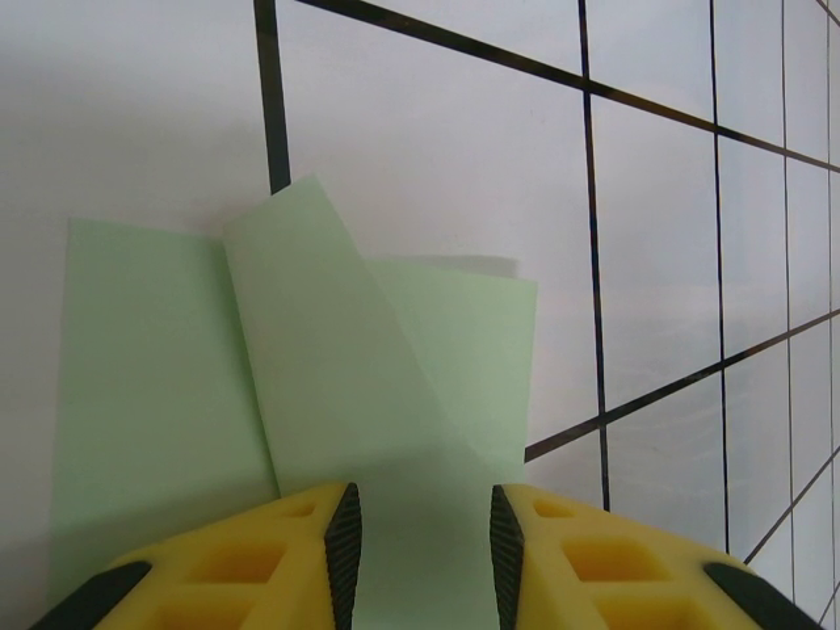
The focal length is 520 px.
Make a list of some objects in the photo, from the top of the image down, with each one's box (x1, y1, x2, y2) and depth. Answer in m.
- green paper sheet: [224, 178, 534, 630]; 0.106 m
- green paper sheet: [50, 220, 277, 602]; 0.077 m

